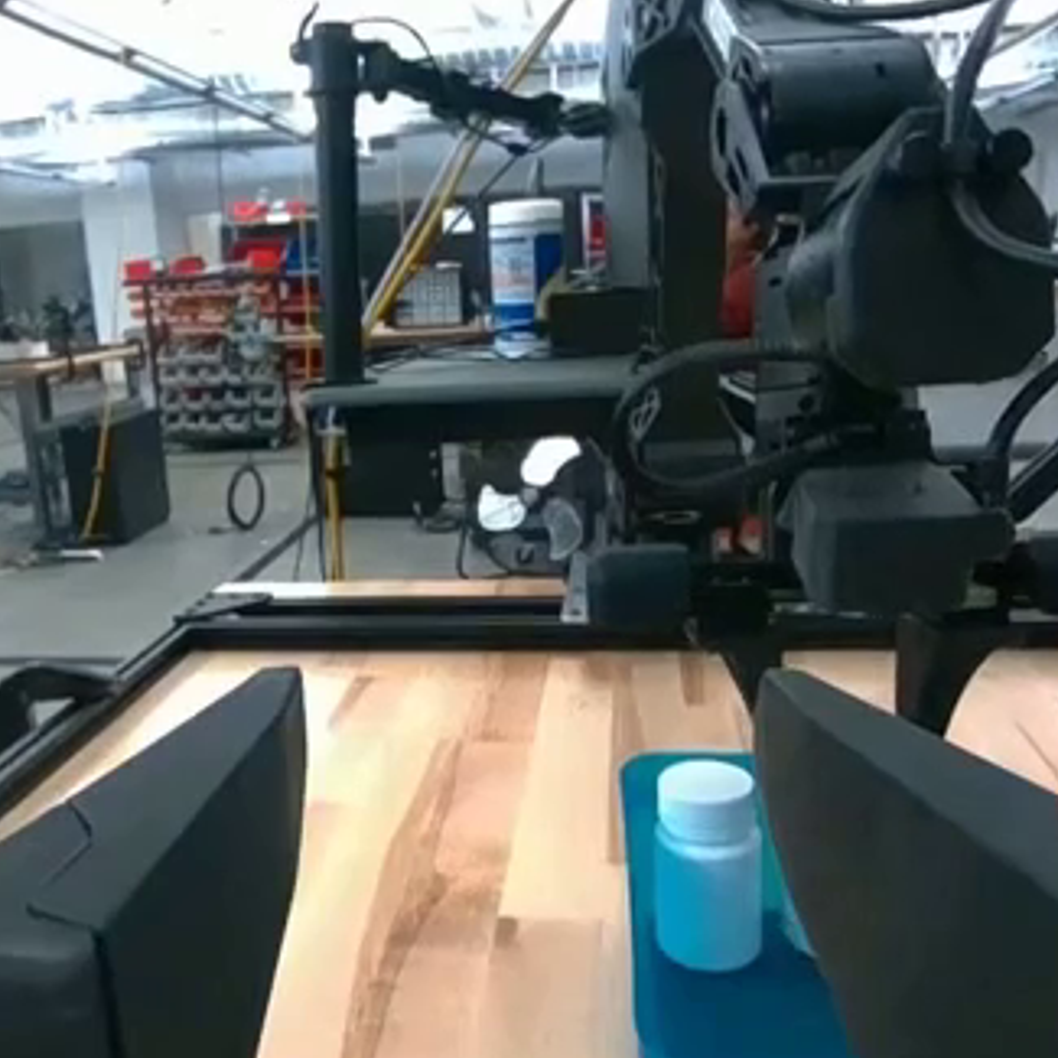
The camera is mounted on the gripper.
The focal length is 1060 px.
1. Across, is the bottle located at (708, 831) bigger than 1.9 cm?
Yes.
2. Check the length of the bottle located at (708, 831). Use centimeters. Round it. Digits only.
7
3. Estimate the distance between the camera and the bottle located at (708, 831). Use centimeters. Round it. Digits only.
37
